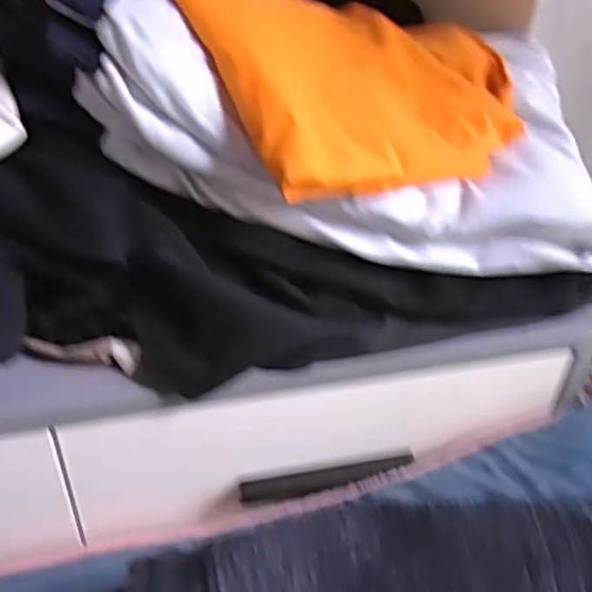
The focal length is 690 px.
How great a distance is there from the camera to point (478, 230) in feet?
1.609

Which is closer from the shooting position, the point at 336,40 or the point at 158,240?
the point at 158,240

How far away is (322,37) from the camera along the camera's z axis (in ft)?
1.746

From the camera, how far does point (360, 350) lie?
47.4 centimetres

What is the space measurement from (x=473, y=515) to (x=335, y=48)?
34.9 cm

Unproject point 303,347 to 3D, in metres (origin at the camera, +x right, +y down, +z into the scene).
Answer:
(0.005, 0.034, 0.463)

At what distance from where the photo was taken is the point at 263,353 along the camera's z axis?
1.488ft

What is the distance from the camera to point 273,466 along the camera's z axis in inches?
21.05

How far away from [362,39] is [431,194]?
15.4 centimetres

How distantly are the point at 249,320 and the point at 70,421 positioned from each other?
133mm

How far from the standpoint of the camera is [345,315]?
18.98 inches

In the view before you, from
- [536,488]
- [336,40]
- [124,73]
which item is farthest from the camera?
[336,40]

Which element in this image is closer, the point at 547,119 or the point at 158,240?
the point at 158,240

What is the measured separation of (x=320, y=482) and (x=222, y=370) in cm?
15.3

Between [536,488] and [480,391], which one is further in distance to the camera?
[480,391]

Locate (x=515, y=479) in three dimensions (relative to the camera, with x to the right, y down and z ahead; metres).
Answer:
(0.157, 0.132, 0.495)

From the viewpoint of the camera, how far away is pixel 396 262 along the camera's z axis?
1.628 feet

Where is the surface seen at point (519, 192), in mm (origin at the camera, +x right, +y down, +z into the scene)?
(161, -74, 498)

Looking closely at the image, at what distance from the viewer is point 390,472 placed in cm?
53.7

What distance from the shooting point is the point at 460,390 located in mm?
545

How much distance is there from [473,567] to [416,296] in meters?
0.190

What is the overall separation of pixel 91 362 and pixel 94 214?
0.317 ft

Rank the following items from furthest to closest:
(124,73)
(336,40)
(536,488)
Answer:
(336,40)
(536,488)
(124,73)
